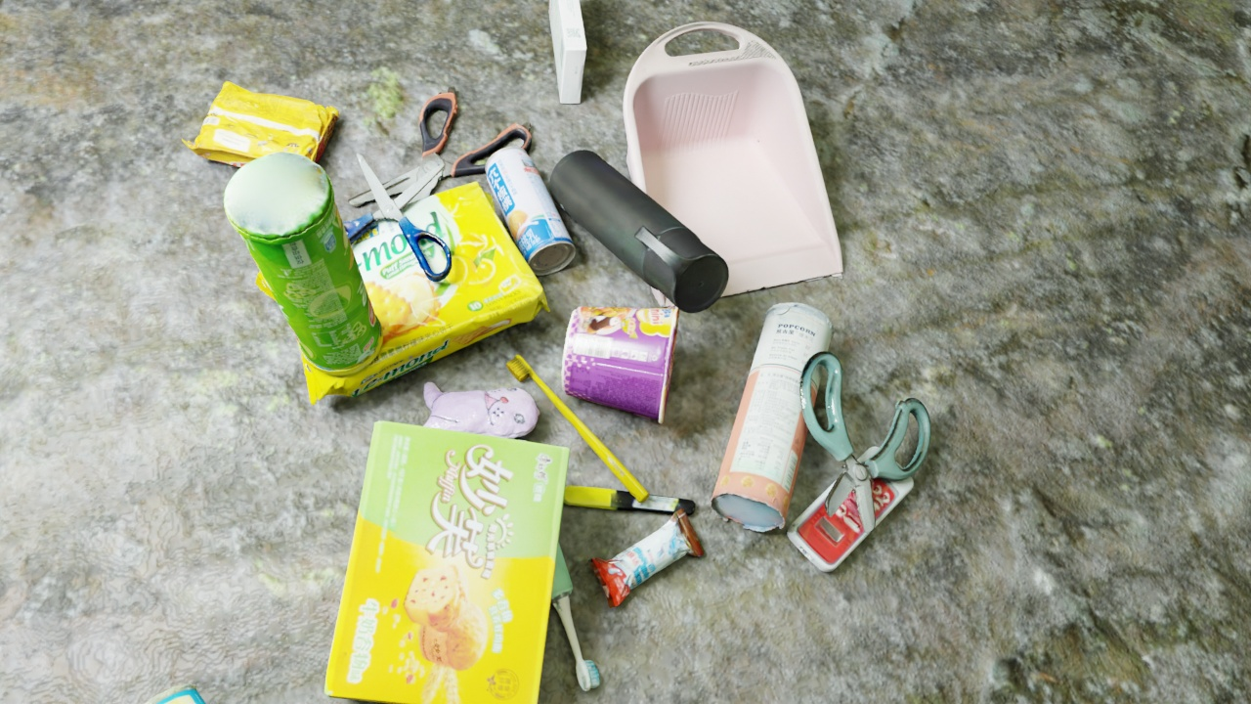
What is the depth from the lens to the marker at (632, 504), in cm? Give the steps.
Edge pixels: (564, 495), (696, 508)
Actual size parallel to the image plane ~ 12.0 cm
Size in pixels = sqrt((696 - 564)**2 + (508 - 495)**2) = 133 px
Focal length ~ 900 px
Distance from the camera = focal length * actual size / size in pixels = 900 * 12.0 / 133 = 81.2 cm
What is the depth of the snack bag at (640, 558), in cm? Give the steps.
Edge pixels: (601, 584), (694, 531)
Actual size parallel to the image plane ~ 9.4 cm
Size in pixels = sqrt((694 - 601)**2 + (584 - 531)**2) = 107 px
Distance from the camera = focal length * actual size / size in pixels = 900 * 9.4 / 107 = 79.1 cm
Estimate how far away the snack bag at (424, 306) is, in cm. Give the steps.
Edge pixels: (302, 371), (532, 271)
Actual size parallel to the image plane ~ 23.9 cm
Size in pixels = sqrt((532 - 302)**2 + (371 - 271)**2) = 251 px
Distance from the camera = focal length * actual size / size in pixels = 900 * 23.9 / 251 = 85.7 cm
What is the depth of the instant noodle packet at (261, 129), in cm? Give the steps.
Edge pixels: (205, 118), (326, 147)
Actual size parallel to the image plane ~ 13.1 cm
Size in pixels = sqrt((326 - 205)**2 + (147 - 118)**2) = 124 px
Distance from the camera = focal length * actual size / size in pixels = 900 * 13.1 / 124 = 95.1 cm
